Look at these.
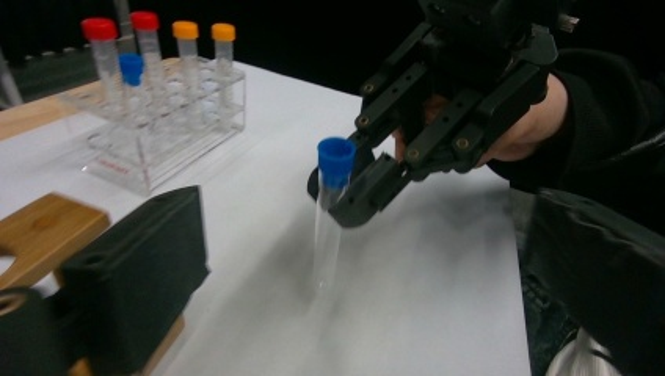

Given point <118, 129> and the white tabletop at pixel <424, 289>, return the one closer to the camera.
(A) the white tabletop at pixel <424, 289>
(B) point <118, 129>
A
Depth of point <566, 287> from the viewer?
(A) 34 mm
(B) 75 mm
B
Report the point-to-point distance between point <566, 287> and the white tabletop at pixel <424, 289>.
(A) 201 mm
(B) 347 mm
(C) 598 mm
A
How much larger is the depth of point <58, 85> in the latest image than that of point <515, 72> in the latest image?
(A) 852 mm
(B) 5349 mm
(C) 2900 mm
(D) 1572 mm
D
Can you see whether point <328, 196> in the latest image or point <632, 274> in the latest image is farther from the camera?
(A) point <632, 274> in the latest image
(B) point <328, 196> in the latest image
B
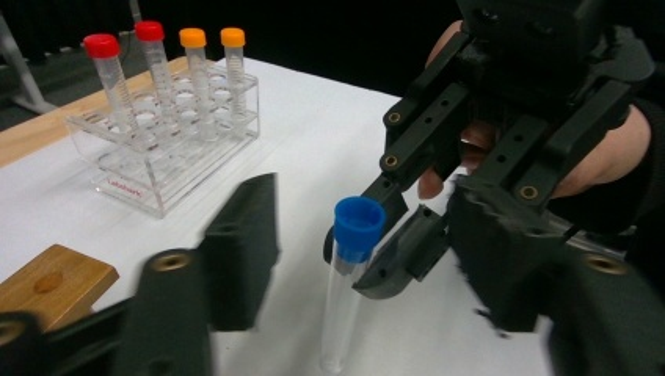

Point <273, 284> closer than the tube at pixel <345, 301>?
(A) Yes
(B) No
B
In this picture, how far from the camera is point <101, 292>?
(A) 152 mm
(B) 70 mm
A
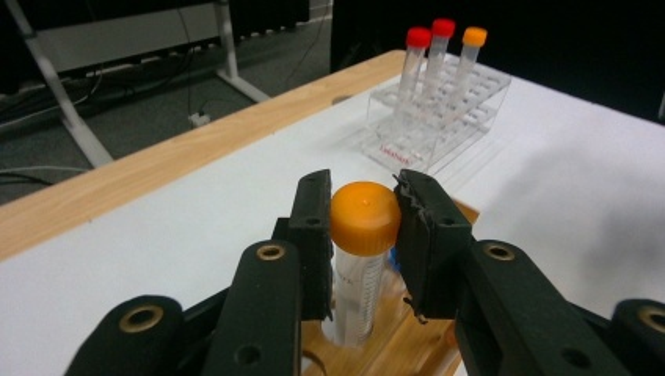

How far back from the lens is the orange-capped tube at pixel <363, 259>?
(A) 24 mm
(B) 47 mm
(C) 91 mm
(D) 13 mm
C
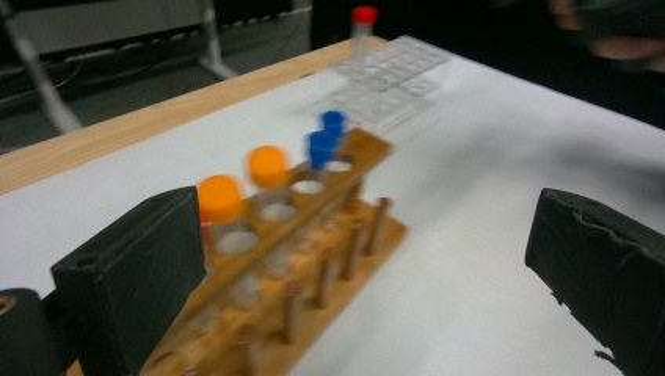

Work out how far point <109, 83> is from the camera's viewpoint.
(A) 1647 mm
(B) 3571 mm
A
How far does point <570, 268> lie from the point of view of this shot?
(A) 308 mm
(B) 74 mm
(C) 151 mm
B
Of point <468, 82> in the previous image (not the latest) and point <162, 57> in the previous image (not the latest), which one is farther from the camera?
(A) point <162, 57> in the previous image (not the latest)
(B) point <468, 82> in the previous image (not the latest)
A
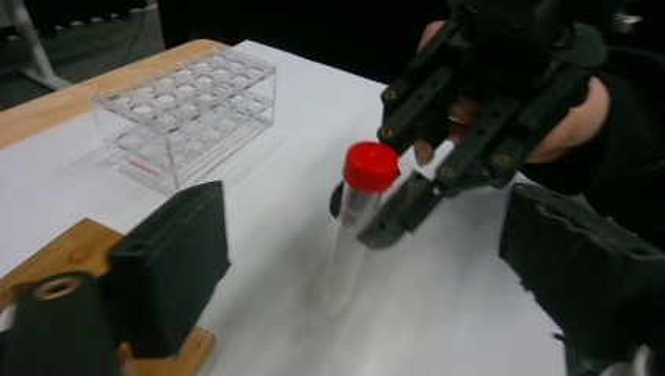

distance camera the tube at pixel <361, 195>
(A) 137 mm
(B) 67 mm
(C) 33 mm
A
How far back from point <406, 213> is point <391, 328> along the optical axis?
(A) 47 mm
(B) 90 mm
B
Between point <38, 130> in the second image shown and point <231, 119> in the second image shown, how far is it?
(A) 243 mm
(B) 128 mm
A
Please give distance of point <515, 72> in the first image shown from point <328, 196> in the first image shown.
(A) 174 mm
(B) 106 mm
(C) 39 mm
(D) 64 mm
B
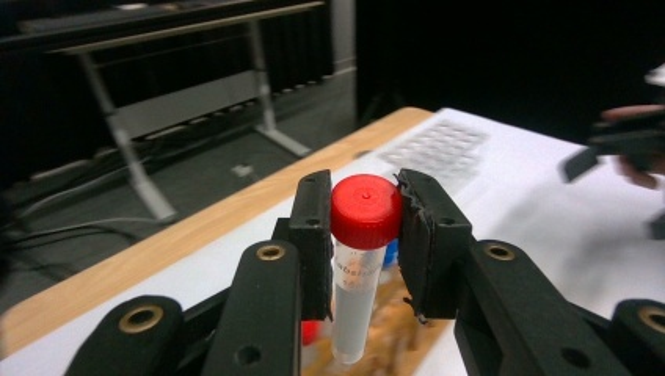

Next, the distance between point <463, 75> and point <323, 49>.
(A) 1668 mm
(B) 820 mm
A
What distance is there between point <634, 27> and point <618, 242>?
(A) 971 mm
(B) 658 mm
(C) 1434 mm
B
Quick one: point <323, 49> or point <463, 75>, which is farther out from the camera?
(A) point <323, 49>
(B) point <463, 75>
A
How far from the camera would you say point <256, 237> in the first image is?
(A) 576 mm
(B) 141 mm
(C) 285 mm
C
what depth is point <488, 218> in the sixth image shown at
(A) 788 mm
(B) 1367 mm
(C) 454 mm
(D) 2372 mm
C
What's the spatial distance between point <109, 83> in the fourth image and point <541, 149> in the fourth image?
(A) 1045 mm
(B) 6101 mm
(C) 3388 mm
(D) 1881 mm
D
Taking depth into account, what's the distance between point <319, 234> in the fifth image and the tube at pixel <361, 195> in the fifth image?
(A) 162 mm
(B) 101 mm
A
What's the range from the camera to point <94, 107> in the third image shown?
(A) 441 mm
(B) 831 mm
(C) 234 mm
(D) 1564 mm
D
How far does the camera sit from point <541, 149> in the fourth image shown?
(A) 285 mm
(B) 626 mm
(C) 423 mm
C
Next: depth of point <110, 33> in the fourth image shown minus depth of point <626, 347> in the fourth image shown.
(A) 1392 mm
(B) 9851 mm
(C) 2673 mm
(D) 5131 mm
A
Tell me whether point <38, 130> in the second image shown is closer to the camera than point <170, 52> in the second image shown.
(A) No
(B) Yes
B
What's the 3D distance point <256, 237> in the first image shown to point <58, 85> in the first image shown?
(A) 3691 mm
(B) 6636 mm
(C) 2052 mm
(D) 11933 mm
C
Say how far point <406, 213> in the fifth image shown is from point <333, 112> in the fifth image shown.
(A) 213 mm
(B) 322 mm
B
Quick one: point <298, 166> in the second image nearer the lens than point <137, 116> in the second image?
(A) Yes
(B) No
B
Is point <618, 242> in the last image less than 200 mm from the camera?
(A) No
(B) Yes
A
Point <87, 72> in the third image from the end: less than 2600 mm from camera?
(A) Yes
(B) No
A
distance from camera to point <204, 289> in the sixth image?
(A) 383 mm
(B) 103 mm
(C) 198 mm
A
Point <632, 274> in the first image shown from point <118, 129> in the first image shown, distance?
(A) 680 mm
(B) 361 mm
B
